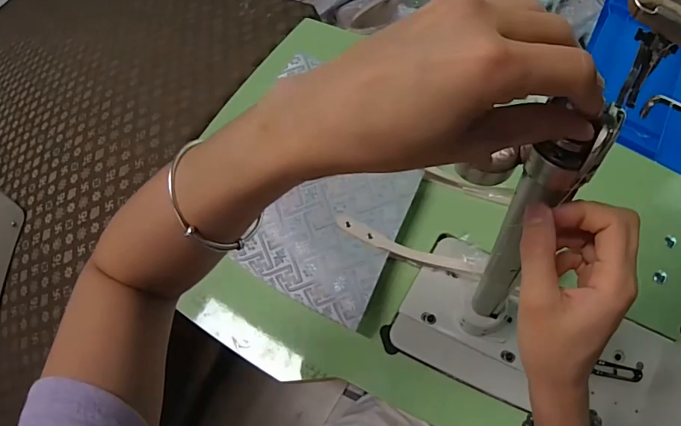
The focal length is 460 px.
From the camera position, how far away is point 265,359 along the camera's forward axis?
0.629 meters

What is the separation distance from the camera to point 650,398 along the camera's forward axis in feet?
1.577

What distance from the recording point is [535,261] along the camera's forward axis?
0.231 metres

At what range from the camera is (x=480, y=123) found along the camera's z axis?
0.175m

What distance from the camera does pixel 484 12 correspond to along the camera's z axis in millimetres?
155

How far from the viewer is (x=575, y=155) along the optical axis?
209mm

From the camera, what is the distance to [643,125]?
26.60 inches

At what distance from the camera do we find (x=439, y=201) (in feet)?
2.222

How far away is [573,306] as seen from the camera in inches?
8.81
